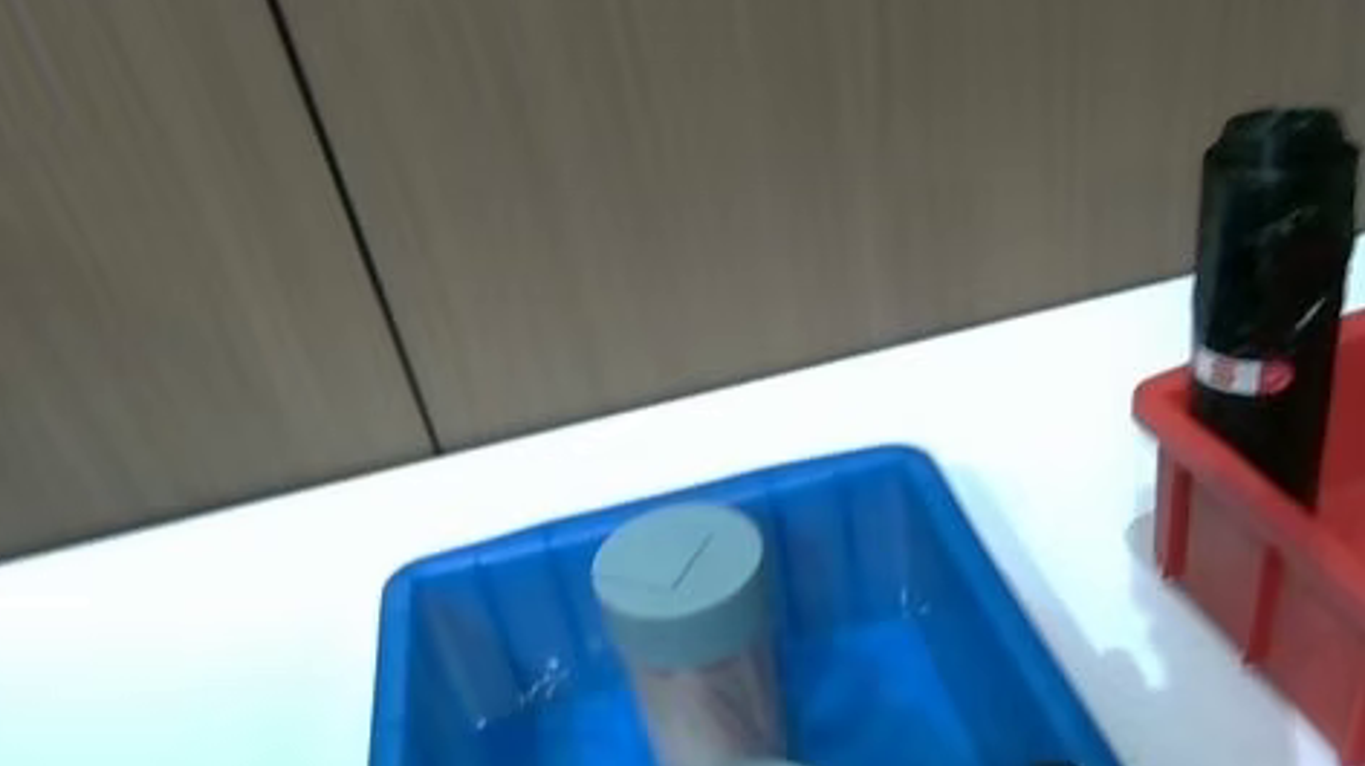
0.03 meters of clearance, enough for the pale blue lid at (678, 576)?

no

